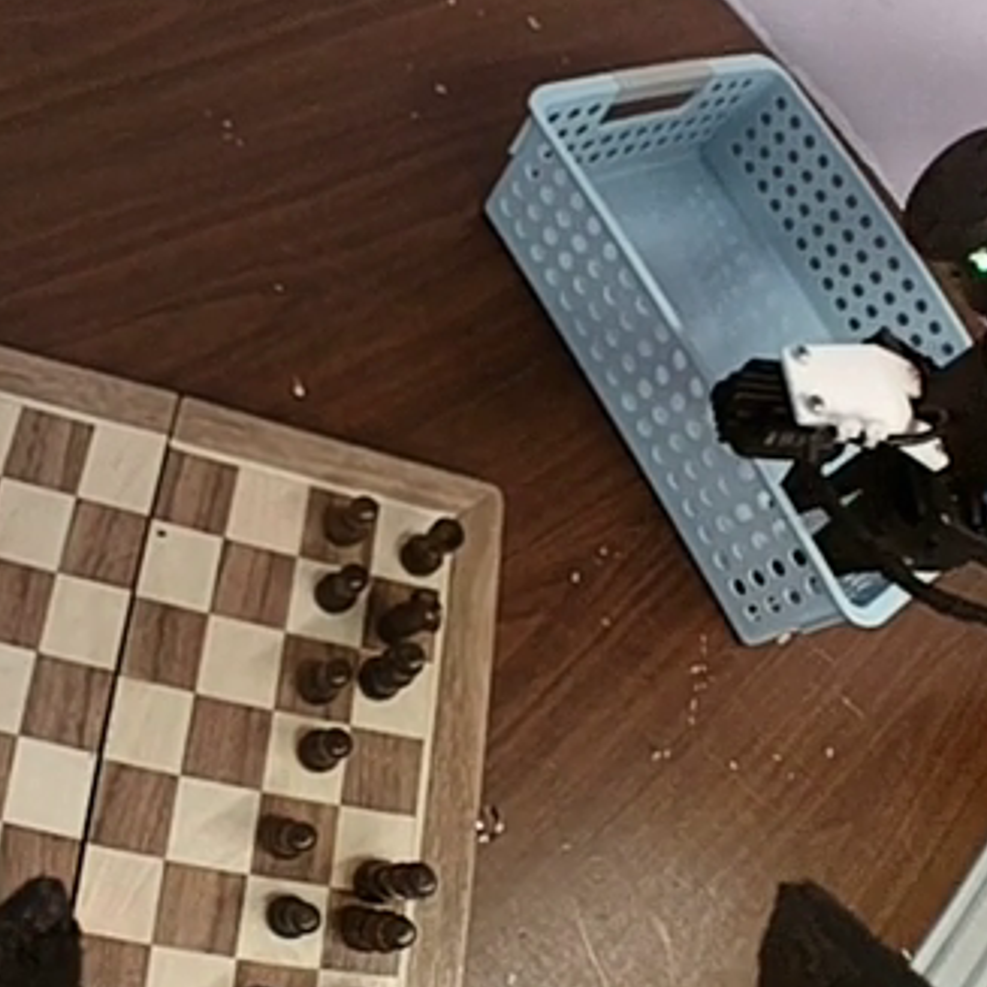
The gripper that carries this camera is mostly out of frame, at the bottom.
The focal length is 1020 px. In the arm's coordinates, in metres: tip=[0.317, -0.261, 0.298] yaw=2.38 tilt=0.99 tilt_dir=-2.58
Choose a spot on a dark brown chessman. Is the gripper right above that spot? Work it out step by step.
Dark brown chessman: pixel (348, 520)
Spot straight below the gripper: (152, 936)
Error right in the picture ≈ 0.060 m
Error up in the picture ≈ 0.158 m
Picture right, in the arm's axes = (cos(yaw), sin(yaw)) = (cos(2.38), sin(2.38)) = (-0.724, 0.690)
Picture up, in the arm's axes = (-sin(yaw), cos(yaw)) = (-0.690, -0.724)
Move = error right * picture right + error up * picture up = 0.060 * (-0.724, 0.690) + 0.158 * (-0.690, -0.724) = (-0.152, -0.073) m
New position = tip + move = (0.317, -0.261) + (-0.152, -0.073) = (0.165, -0.334) m
Distance to move = sqrt((-0.152)^2 + (-0.073)^2) = 0.169 m
Lined up (within 0.02 m)? 0.169 >= 0.02, so no
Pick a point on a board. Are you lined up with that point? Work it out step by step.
Board: pixel (122, 620)
Spot straight below the gripper: (152, 936)
Error right in the picture ≈ -0.020 m
Error up in the picture ≈ 0.111 m
Picture right, in the arm's axes = (cos(yaw), sin(yaw)) = (cos(2.38), sin(2.38)) = (-0.724, 0.690)
Picture up, in the arm's axes = (-sin(yaw), cos(yaw)) = (-0.690, -0.724)
Move = error right * picture right + error up * picture up = -0.020 * (-0.724, 0.690) + 0.111 * (-0.690, -0.724) = (-0.062, -0.094) m
New position = tip + move = (0.317, -0.261) + (-0.062, -0.094) = (0.255, -0.355) m
Distance to move = sqrt((-0.062)^2 + (-0.094)^2) = 0.113 m
Lined up (within 0.02 m)? 0.113 >= 0.02, so no
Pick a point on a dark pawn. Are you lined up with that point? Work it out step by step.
Dark pawn: pixel (442, 538)
Spot straight below the gripper: (152, 936)
Error right in the picture ≈ 0.095 m
Error up in the picture ≈ 0.153 m
Picture right, in the arm's axes = (cos(yaw), sin(yaw)) = (cos(2.38), sin(2.38)) = (-0.724, 0.690)
Picture up, in the arm's axes = (-sin(yaw), cos(yaw)) = (-0.690, -0.724)
Move = error right * picture right + error up * picture up = 0.095 * (-0.724, 0.690) + 0.153 * (-0.690, -0.724) = (-0.174, -0.045) m
New position = tip + move = (0.317, -0.261) + (-0.174, -0.045) = (0.143, -0.306) m
Distance to move = sqrt((-0.174)^2 + (-0.045)^2) = 0.180 m
Lined up (within 0.02 m)? 0.180 >= 0.02, so no
